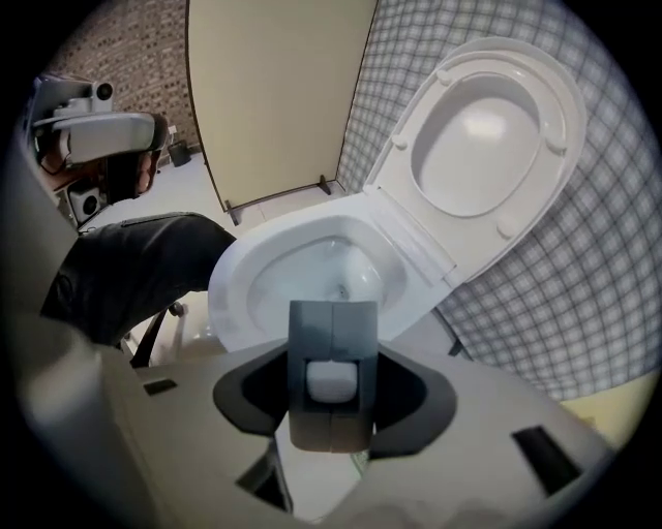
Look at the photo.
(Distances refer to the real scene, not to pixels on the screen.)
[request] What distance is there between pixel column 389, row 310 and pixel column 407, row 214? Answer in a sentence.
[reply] In the real scene, pixel column 389, row 310 and pixel column 407, row 214 are separated by 251 mm, point to point.
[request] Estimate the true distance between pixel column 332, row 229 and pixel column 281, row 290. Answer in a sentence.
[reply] A straight line from pixel column 332, row 229 to pixel column 281, row 290 would be 223 mm long.
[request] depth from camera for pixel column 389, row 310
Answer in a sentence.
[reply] Pixel column 389, row 310 appears at a camera distance of 288 mm.
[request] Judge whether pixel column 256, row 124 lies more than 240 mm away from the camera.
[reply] Yep.
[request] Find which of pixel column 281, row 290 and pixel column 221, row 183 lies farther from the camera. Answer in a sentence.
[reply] Looking at pixel column 281, row 290 and pixel column 221, row 183, the one further back is pixel column 221, row 183.
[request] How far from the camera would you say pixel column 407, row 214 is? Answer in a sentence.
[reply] In this image, the depth of pixel column 407, row 214 is roughly 376 mm.
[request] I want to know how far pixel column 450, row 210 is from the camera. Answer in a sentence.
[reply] In this image, the depth of pixel column 450, row 210 is roughly 273 mm.
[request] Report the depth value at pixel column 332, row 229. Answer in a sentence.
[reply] In camera coordinates, pixel column 332, row 229 has a depth of 419 mm.
